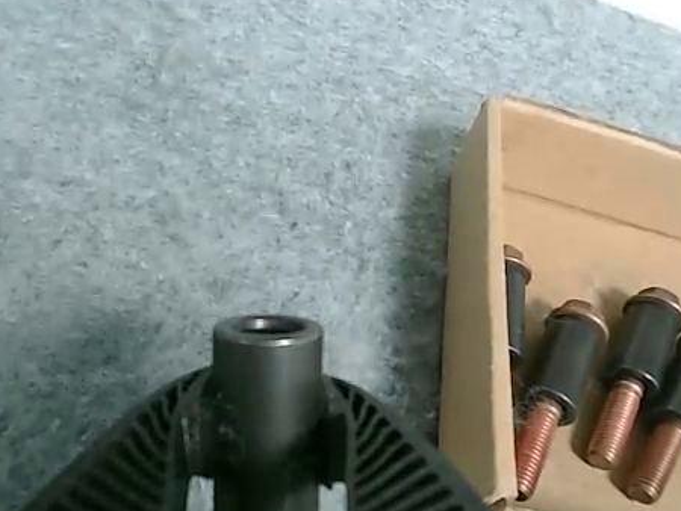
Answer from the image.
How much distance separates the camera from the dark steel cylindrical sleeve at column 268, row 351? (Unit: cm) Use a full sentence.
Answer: Relative to the camera, the dark steel cylindrical sleeve at column 268, row 351 sits at a depth of 11.0 centimeters.
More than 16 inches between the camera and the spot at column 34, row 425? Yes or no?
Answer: no
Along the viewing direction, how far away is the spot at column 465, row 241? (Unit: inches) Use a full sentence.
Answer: The spot at column 465, row 241 sits 9.2 inches from the camera.
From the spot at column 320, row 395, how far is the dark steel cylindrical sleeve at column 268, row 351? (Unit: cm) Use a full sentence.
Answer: Going straight from the spot at column 320, row 395 to the dark steel cylindrical sleeve at column 268, row 351 covers 1.4 centimeters.
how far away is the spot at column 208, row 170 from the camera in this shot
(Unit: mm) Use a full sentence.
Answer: From where the picture was taken, the spot at column 208, row 170 is about 243 millimeters away.
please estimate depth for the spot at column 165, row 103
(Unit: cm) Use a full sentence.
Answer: The distance between the lens and the spot at column 165, row 103 is 25.7 centimeters.
